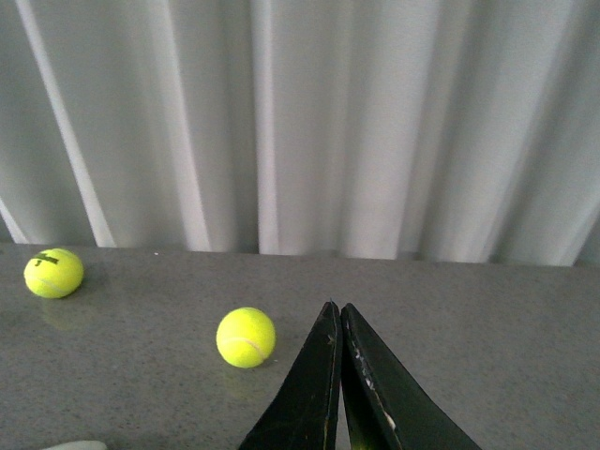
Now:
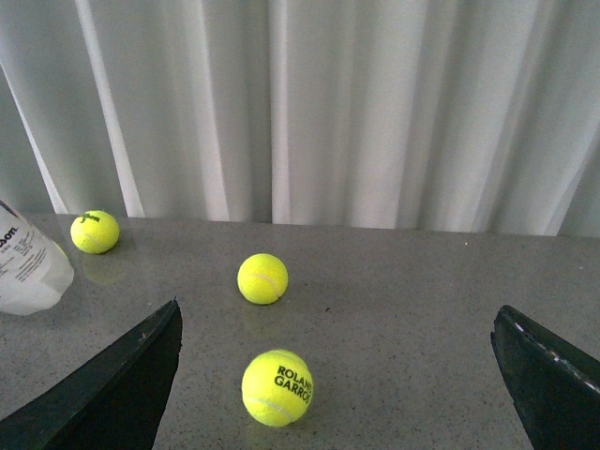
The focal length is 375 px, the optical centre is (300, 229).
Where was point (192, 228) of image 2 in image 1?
[169, 260]
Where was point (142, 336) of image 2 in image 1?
on the gripper
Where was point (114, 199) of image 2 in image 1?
[81, 226]
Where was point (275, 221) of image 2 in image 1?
[262, 251]
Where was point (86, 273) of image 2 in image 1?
[43, 324]
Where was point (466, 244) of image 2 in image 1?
[474, 278]
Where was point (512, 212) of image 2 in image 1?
[523, 238]
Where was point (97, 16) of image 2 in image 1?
[43, 24]
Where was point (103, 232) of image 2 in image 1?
[62, 275]
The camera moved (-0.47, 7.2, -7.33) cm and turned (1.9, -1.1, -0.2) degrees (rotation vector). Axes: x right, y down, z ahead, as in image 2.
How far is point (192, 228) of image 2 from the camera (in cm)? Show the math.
In image 1: (169, 260)
Lens distortion: small
With the camera's turn undone = (169, 260) rotated by (-1.9, 1.1, 0.2) degrees = (176, 272)
Parallax in y = 272 - 228 = 44 px
Pixels from centre = 272 - 229 = 43 px
Depth = (focal length * move down - pixels from centre * move ahead) / parallax = (375 * 7.2 - 43 * (-7.33)) / 44 = (2700 - (-315.19)) / 44 = 3015.19 / 44 = 68.5 cm
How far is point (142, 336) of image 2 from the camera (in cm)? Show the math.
In image 1: it moves with the camera, so can't triangulate
Estimated depth: about 8.2 cm
